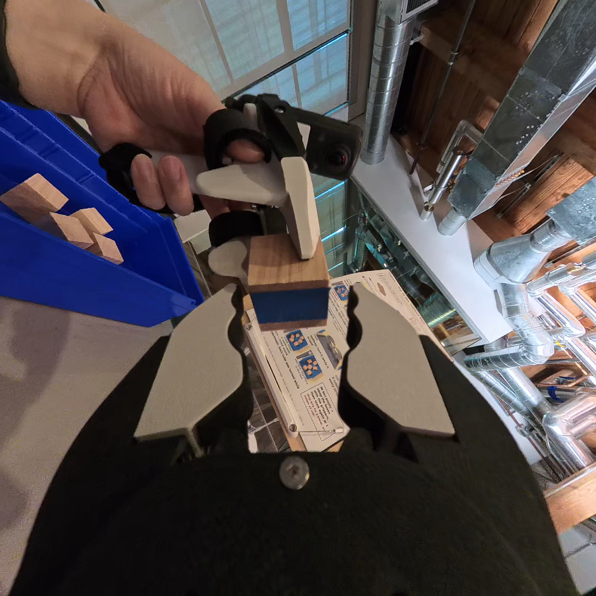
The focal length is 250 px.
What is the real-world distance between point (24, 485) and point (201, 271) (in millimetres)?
3496

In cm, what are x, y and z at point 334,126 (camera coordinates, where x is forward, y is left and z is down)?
(20.7, -3.0, -14.2)

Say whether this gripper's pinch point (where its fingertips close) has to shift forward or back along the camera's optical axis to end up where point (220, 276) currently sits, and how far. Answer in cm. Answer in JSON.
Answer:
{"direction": "forward", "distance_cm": 343.3}

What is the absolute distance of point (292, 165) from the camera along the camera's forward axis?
0.131 m

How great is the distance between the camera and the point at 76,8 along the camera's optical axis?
0.463 feet

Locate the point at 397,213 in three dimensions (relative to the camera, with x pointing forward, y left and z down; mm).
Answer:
(3043, -1207, -1029)

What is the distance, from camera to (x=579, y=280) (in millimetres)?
2010

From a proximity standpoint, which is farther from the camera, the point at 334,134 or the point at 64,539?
the point at 334,134

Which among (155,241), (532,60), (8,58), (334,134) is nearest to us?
(8,58)

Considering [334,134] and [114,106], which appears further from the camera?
[334,134]

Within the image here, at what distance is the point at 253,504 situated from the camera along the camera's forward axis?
46 mm

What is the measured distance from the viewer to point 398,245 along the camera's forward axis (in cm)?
377.8

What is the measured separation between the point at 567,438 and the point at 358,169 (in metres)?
3.604

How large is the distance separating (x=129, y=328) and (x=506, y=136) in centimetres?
242.6

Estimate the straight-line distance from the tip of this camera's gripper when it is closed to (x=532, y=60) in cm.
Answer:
222.9

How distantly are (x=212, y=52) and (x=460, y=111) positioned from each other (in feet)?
8.111

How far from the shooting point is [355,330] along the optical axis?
0.098 m

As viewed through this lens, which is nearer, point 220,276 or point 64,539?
point 64,539

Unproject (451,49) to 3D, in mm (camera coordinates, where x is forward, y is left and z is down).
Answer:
(2047, -1259, -2034)

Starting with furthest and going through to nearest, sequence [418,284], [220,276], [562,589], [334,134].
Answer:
[418,284]
[220,276]
[334,134]
[562,589]

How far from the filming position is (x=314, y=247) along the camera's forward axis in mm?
123

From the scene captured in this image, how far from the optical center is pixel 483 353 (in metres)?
2.893

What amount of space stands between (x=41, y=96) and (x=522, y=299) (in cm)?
312.0

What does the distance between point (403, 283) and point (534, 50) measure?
11.097ft

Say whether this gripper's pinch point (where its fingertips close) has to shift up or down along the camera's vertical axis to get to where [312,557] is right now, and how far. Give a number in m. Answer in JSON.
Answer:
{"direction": "down", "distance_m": 0.048}

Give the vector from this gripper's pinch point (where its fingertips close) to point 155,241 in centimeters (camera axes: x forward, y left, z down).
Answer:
(33.6, 27.2, -10.3)

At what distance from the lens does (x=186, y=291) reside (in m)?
0.444
